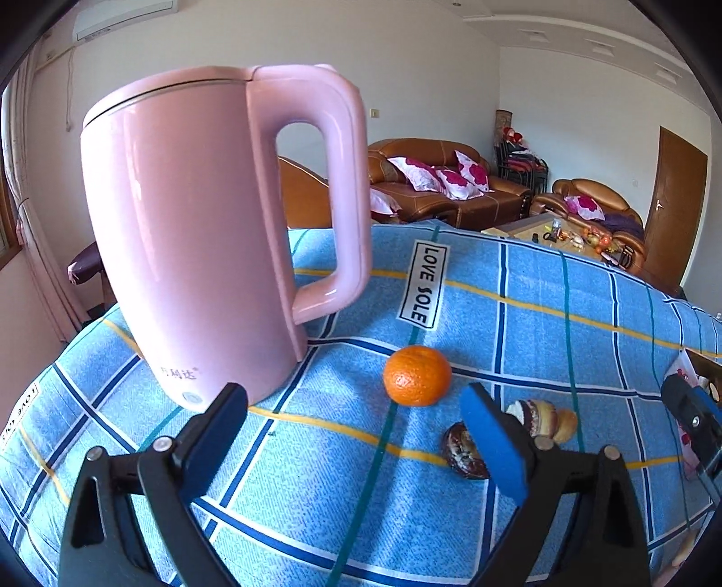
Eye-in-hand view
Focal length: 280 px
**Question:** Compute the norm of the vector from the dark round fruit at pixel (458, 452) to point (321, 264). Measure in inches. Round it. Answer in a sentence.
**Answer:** Going straight from the dark round fruit at pixel (458, 452) to point (321, 264) covers 9 inches.

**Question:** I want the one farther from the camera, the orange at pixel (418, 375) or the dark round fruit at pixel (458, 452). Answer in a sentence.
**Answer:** Between the dark round fruit at pixel (458, 452) and the orange at pixel (418, 375), the one that lies farther from the camera is the orange.

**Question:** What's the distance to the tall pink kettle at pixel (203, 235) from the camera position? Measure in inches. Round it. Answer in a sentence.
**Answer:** From the look of it, the tall pink kettle at pixel (203, 235) is 5 inches from the camera.

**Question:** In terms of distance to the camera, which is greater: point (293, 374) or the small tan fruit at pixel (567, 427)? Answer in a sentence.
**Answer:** Comparing the small tan fruit at pixel (567, 427) and point (293, 374), the more distant object is point (293, 374).

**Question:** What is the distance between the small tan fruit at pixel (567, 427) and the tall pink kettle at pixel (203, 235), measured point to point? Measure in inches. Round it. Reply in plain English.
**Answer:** Straight-line distance, the small tan fruit at pixel (567, 427) to the tall pink kettle at pixel (203, 235): 10 inches.

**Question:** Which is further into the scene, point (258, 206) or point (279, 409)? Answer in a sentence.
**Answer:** For point (258, 206) versus point (279, 409), the deeper object is point (279, 409).

